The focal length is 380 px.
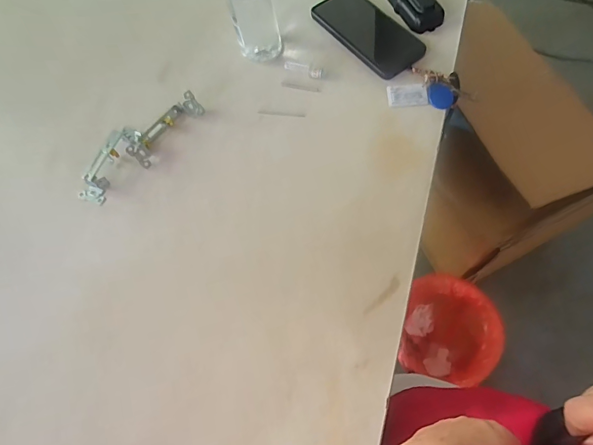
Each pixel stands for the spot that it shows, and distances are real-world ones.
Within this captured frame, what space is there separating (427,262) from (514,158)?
402 millimetres

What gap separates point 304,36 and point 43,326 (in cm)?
46.2

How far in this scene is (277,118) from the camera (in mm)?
480

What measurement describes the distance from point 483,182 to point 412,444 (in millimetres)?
669

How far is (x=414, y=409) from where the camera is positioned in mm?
400

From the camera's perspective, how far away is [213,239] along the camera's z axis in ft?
1.38

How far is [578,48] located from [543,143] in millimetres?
982

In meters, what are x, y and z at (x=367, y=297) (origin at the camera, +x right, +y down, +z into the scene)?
(0.074, 0.076, 0.378)

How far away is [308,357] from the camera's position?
0.36 m

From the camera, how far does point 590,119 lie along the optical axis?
81.5 cm

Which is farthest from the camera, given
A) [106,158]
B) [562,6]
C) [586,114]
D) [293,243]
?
[562,6]

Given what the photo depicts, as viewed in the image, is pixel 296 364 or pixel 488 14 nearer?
pixel 296 364

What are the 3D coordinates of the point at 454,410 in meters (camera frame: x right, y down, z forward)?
(0.169, 0.200, 0.386)

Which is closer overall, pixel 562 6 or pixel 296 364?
pixel 296 364

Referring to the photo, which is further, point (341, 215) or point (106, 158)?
point (106, 158)

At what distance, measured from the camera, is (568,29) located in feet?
4.89

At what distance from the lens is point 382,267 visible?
1.268 feet

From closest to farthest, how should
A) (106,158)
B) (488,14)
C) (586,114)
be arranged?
(106,158), (586,114), (488,14)

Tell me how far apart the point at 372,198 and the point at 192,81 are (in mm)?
299

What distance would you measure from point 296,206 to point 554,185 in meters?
0.77

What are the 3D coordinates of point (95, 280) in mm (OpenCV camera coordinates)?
(-204, 59, 408)

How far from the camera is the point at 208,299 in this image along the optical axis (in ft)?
1.29

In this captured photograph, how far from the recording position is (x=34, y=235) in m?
0.45
